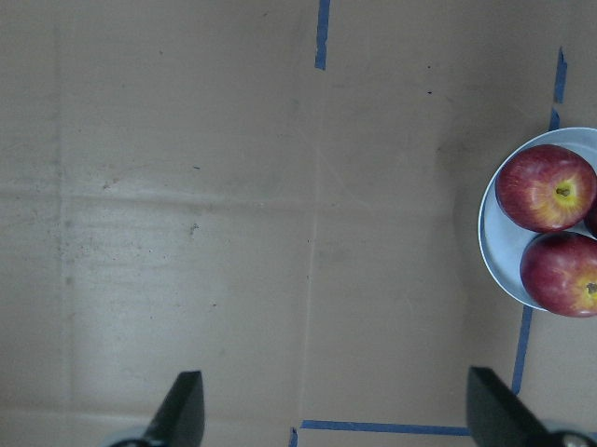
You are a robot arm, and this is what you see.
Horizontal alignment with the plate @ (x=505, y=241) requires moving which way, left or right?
Right, no doubt.

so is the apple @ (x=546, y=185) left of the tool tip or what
no

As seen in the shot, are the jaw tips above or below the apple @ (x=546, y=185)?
The jaw tips appear below the apple @ (x=546, y=185) in the shot.

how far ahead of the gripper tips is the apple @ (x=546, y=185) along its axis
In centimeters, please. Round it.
Approx. 21 cm.

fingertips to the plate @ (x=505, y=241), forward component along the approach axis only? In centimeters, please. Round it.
28 cm ahead.

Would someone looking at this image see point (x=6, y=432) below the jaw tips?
Yes.

